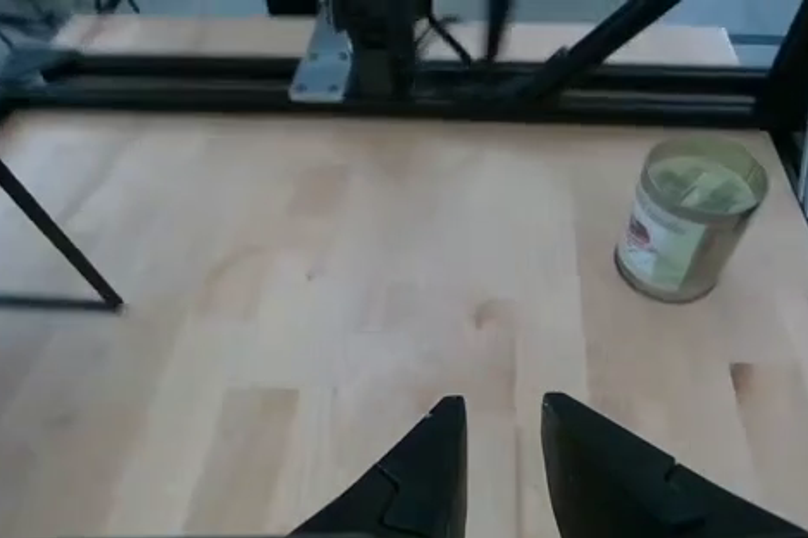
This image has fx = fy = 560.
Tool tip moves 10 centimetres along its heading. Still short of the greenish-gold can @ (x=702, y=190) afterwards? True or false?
true
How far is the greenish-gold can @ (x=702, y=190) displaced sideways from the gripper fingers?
15.0 centimetres right
